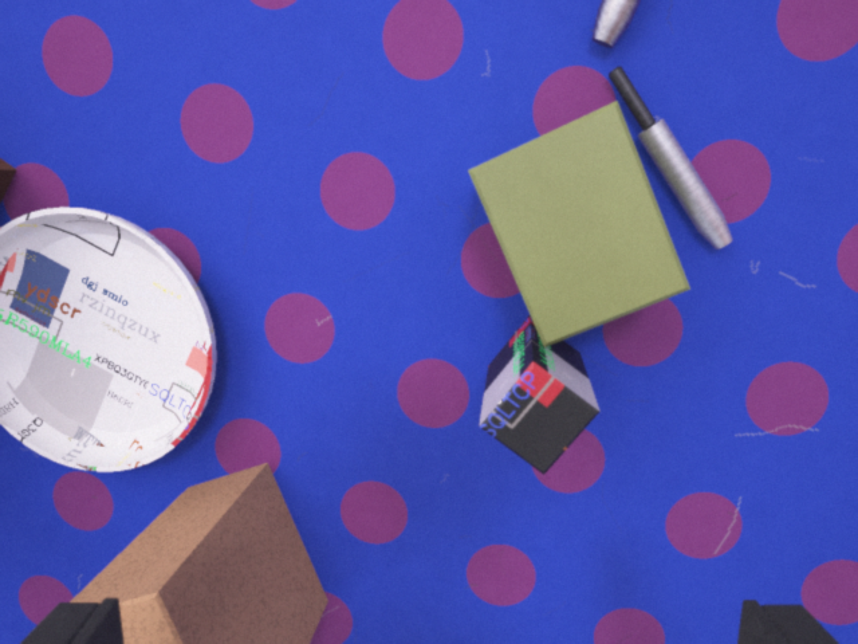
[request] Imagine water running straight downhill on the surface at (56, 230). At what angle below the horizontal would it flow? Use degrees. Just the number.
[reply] 42
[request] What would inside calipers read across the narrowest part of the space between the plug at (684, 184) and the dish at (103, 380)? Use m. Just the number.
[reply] 0.130
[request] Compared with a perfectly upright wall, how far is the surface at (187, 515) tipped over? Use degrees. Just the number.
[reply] 0
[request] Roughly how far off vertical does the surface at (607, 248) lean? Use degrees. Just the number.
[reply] 90
